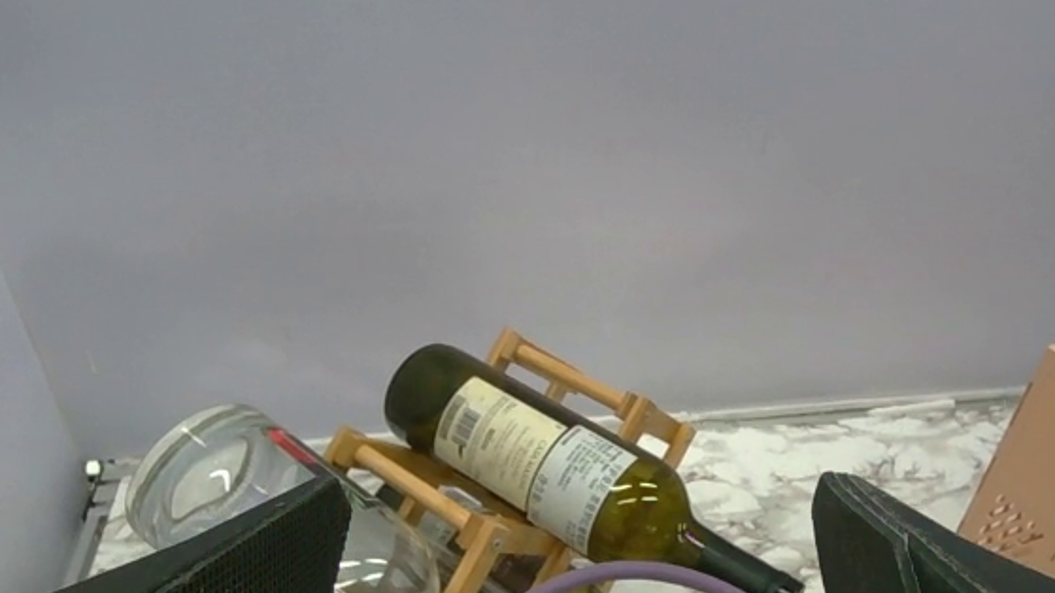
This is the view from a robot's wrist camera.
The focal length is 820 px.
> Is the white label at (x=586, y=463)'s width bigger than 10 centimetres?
Nope.
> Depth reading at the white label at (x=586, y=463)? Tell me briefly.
47.9 centimetres, roughly.
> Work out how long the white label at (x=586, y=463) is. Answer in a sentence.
That's around 6.2 centimetres.
